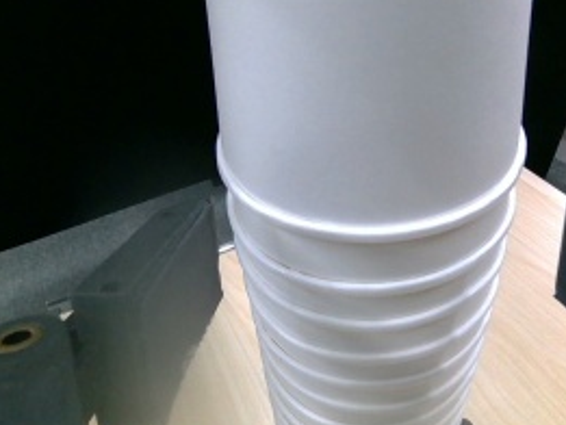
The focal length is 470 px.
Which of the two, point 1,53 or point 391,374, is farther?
point 1,53

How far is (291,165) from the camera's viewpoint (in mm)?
101

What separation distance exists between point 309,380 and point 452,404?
57mm

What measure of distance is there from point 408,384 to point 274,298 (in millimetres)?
53

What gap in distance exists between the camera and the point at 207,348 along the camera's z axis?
40.8 centimetres

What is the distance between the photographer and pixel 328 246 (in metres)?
0.11

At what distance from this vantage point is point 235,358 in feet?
1.30

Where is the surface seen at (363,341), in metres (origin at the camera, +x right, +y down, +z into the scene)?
(0.022, 0.035, 0.127)

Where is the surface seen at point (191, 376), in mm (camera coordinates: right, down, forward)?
(-70, 129, 391)

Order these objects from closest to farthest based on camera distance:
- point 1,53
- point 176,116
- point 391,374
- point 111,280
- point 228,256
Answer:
point 111,280 < point 391,374 < point 228,256 < point 1,53 < point 176,116

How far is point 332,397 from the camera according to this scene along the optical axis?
0.488 feet

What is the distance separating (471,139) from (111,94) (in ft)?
3.99

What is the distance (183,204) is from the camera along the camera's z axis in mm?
97

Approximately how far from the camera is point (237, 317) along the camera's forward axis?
0.43 meters

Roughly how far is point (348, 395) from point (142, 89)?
3.877 feet

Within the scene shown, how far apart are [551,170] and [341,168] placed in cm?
169.7

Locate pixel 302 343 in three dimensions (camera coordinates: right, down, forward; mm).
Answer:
(6, 37, 136)

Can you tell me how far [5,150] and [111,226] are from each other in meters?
0.44

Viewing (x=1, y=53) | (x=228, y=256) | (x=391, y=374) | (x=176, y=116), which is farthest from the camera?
(x=176, y=116)

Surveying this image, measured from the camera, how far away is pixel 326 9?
0.265ft

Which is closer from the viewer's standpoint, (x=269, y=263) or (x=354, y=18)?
(x=354, y=18)

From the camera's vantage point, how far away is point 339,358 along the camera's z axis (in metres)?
0.13

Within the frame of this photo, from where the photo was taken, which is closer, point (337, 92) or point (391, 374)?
point (337, 92)
